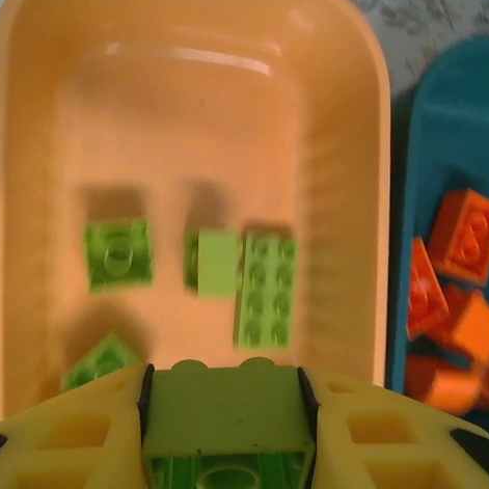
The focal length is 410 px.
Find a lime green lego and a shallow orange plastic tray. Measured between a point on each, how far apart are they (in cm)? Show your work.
Lime green lego: pixel (117, 247), depth: about 19.7 cm
Shallow orange plastic tray: pixel (178, 109), depth: about 22.0 cm
Difference in the image plane: about 7.9 cm
Depth difference = 22.0 - 19.7 = 2.3 cm
Total distance = sqrt(difference in the image plane^2 + depth difference^2) = sqrt(7.9^2 + 2.3^2) = 8.2 cm
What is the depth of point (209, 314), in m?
0.227
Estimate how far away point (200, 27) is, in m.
0.203
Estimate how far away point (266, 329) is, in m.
0.228
